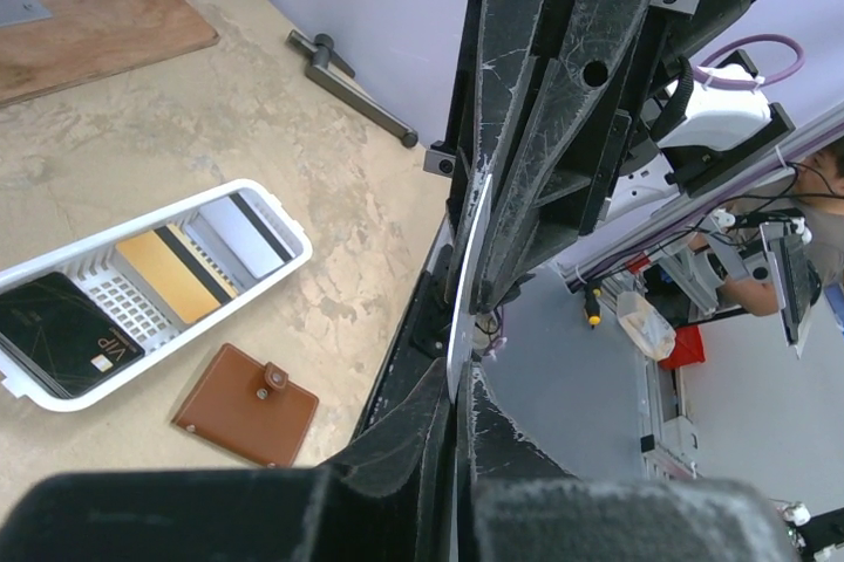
Input: Relative to the card holder located at column 247, row 410, is steering to the left a move toward or away from it?
Output: toward
Input: From the wrist camera's view, if the gripper slides right, is it moving toward or away from the black card located at column 43, row 319?
Output: away from
Input: Which vertical line of a 3x3 composition grid lies closer to the black card located at column 43, row 319: right or left?
Output: left
